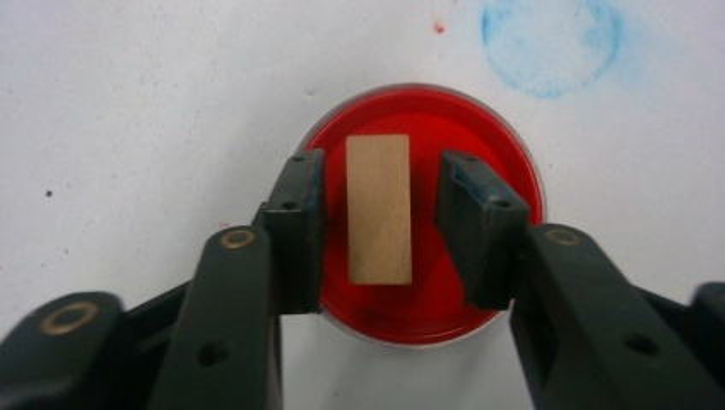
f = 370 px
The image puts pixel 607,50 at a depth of twelve centimetres.
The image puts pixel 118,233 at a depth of thirteen centimetres.
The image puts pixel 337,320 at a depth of eleven centimetres.
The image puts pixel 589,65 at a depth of twelve centimetres.
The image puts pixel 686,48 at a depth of twelve centimetres.
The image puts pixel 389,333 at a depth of eleven centimetres.
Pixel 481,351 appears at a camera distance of twelve centimetres.
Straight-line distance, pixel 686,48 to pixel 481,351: twelve centimetres.
